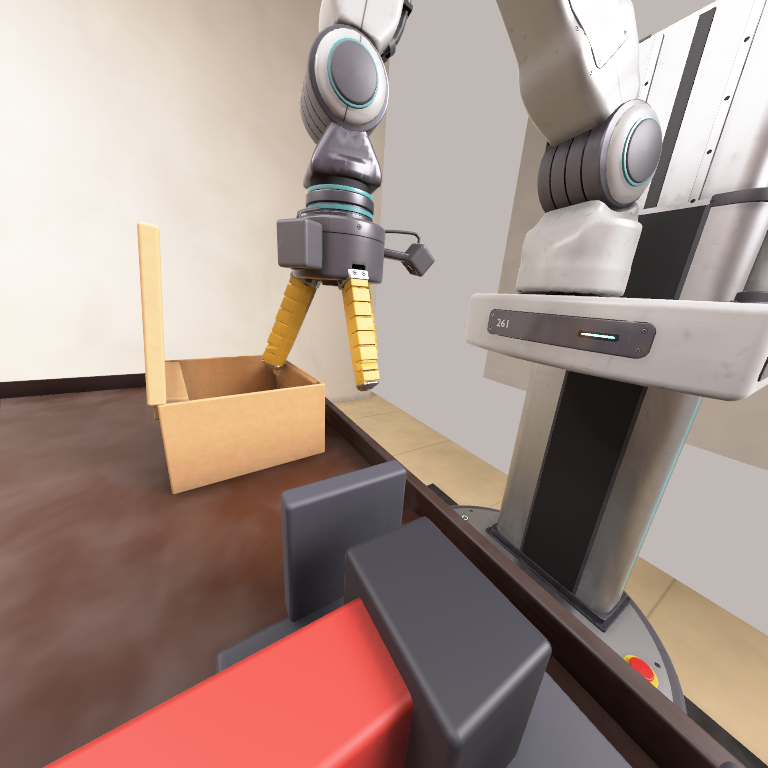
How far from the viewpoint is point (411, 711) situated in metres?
0.06

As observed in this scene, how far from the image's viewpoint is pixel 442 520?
0.18 metres

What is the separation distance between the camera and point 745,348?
22.8 centimetres

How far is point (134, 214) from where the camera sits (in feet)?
4.81

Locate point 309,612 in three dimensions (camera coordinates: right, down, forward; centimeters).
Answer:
(-2.9, 9.0, 11.4)

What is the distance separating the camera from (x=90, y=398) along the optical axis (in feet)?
1.20

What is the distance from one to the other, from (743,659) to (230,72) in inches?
119.80

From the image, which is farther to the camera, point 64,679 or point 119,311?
point 119,311

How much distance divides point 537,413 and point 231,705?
702mm

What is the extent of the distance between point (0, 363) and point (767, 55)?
253.2 centimetres

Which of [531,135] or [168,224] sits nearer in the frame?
[168,224]

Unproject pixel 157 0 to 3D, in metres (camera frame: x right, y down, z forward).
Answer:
(-1.031, -1.746, 1.312)

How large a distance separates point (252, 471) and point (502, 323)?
339 millimetres

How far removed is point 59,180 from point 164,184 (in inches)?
15.72

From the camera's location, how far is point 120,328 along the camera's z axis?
5.121ft

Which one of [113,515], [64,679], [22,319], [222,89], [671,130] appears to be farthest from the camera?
[222,89]

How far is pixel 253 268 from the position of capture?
1.81 metres

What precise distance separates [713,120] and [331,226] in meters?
0.57

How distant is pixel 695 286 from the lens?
1.390 ft

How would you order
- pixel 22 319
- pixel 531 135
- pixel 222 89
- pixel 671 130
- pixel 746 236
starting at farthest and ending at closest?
1. pixel 531 135
2. pixel 222 89
3. pixel 22 319
4. pixel 671 130
5. pixel 746 236

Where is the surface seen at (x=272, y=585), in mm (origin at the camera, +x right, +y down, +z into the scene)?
(-58, 105, 151)

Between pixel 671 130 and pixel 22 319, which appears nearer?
pixel 671 130

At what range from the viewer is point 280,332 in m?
0.30
